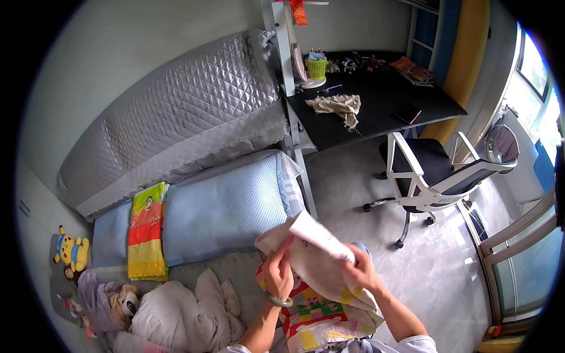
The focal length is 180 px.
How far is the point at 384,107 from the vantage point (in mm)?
628

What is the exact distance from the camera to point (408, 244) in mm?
982

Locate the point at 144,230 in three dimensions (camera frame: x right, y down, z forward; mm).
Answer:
(-823, 244, 732)

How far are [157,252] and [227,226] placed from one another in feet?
1.406

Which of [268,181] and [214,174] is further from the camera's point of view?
[214,174]

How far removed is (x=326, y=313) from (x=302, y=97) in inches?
30.81

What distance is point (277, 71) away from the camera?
0.728m

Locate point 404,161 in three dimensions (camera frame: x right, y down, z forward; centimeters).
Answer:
(48.4, -10.5, 67.2)

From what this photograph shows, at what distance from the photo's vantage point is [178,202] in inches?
29.02

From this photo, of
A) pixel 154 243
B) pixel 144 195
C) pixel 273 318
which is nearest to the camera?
pixel 273 318

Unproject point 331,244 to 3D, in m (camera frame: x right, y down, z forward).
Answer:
(0.076, 0.116, 0.339)

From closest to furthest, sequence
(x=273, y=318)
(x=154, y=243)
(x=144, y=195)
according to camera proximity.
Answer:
(x=273, y=318) < (x=154, y=243) < (x=144, y=195)

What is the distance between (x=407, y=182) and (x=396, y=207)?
1.808ft

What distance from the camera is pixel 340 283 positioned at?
0.420m

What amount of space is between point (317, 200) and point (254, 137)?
686 millimetres

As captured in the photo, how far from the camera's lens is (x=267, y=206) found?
0.733m

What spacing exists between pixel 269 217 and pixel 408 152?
63.4cm

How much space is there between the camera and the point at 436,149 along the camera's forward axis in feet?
2.964

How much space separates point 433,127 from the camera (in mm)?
958

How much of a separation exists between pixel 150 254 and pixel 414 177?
1.250 meters

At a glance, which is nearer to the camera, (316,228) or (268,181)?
(316,228)

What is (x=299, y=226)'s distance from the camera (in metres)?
0.345

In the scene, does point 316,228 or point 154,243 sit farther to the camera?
point 154,243
